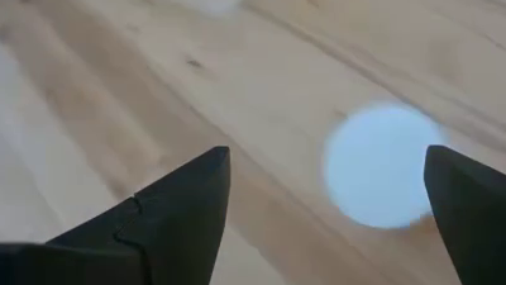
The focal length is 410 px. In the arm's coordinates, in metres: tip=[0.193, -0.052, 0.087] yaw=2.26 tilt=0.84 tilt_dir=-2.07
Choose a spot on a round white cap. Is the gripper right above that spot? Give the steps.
Round white cap: at (377, 146)
Where the gripper would land: (367, 187)
Error right in the picture ≈ 0.005 m
Error up in the picture ≈ 0.015 m
Picture right, in the arm's axes = (cos(yaw), sin(yaw)) = (cos(2.26), sin(2.26)) = (-0.636, 0.772)
Picture up, in the arm's axes = (-sin(yaw), cos(yaw)) = (-0.772, -0.636)
Move = error right × picture right + error up × picture up = 0.005 × (-0.636, 0.772) + 0.015 × (-0.772, -0.636) = (-0.015, -0.006) m
Goal = tip + move = (0.193, -0.052) + (-0.015, -0.006) = (0.178, -0.058) m
Length of the move = √((-0.015)² + (-0.006)²) = 0.016 m
Lined up (within 0.02 m)? 0.016 < 0.02, so yes
